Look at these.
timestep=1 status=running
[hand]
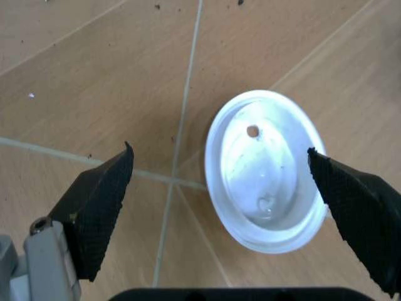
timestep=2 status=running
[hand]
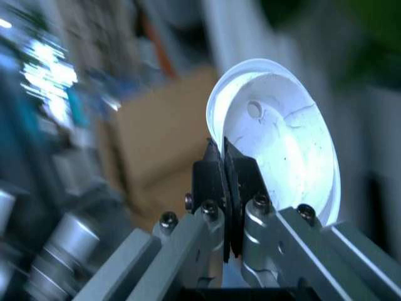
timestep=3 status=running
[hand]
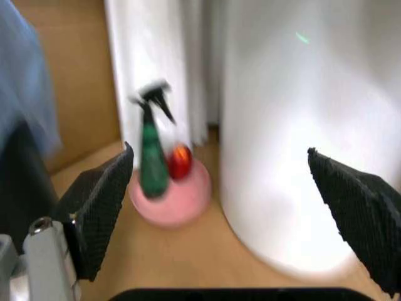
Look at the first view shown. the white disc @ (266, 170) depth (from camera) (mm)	188
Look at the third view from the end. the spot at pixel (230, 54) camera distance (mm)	221
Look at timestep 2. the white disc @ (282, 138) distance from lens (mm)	179
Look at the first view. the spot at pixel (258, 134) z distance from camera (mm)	196
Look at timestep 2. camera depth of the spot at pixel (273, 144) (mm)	179
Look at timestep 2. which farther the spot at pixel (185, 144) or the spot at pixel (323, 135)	spot at pixel (185, 144)
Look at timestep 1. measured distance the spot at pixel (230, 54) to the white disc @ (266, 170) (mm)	102
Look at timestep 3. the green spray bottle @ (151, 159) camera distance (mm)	520
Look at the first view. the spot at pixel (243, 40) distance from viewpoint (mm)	228
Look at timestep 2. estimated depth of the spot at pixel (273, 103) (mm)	176
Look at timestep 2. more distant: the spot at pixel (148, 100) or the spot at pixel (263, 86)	spot at pixel (148, 100)
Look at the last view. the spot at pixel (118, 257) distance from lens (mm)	441
